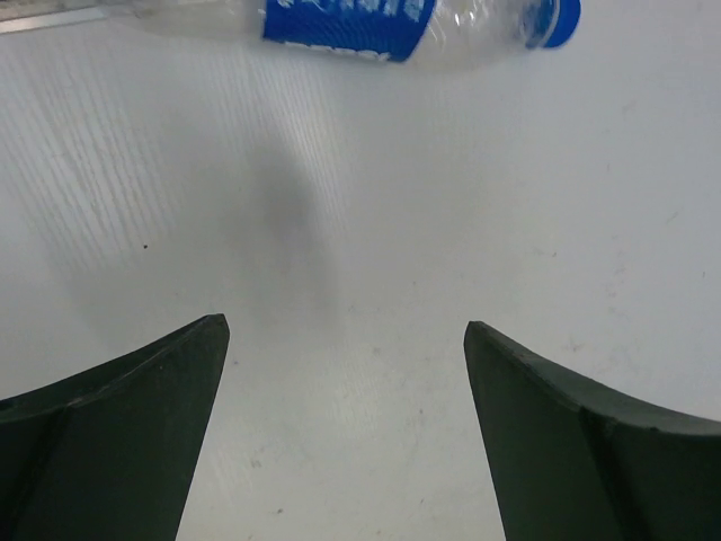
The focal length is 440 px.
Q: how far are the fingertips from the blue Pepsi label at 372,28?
5.4 in

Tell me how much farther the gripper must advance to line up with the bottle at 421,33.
5.4 in

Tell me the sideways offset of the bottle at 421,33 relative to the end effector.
1.3 in to the right

